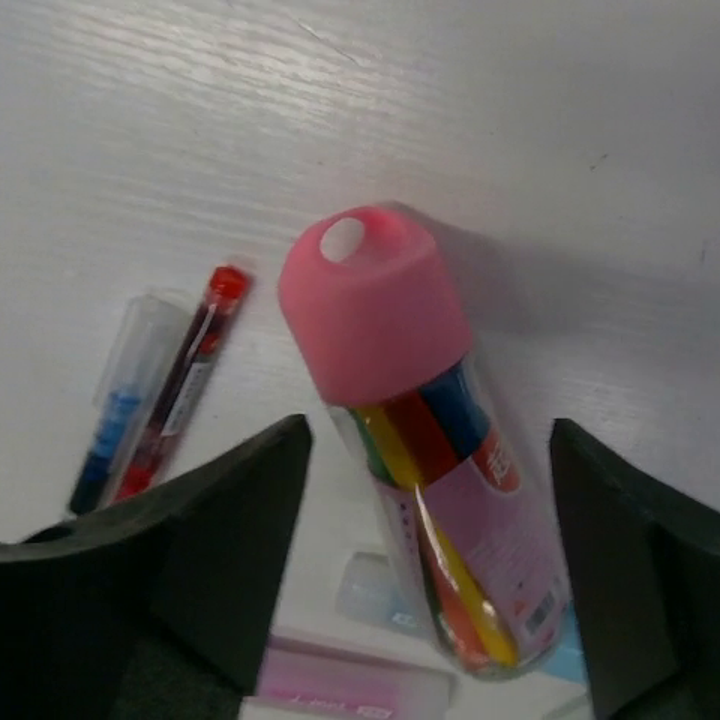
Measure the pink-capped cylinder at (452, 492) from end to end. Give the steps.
True size ~ 12.9 cm
Opposite edges: (334, 217), (527, 667)
Apparent size = sqrt((527 - 334)**2 + (667 - 217)**2) = 490 px
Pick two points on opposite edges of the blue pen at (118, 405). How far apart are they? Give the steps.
True size ~ 1.6 cm
Opposite edges: (96, 397), (144, 415)
Apparent size = sqrt((144 - 96)**2 + (415 - 397)**2) = 51 px
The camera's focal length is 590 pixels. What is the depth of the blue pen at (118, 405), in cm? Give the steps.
Distance = focal length * true size / apparent size = 590 * 1.6 / 51 = 18.5 cm
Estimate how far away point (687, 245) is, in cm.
15.9
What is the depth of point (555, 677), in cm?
20.9
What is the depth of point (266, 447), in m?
0.117
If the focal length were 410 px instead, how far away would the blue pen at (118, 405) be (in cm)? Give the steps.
Distance = focal length * true size / apparent size = 410 * 1.6 / 51 = 12.9 cm
